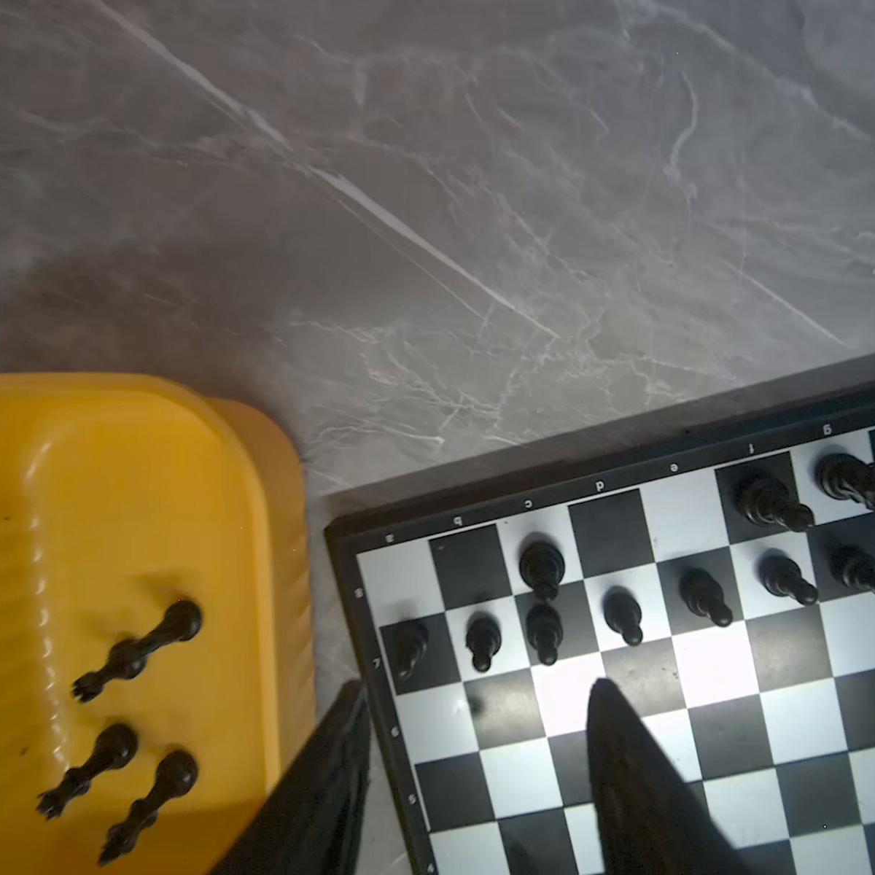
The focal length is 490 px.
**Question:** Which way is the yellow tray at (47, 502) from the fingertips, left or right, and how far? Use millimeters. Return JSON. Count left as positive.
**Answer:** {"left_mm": 210}

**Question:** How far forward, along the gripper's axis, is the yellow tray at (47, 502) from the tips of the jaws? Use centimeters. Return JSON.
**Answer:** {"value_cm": 14.2}

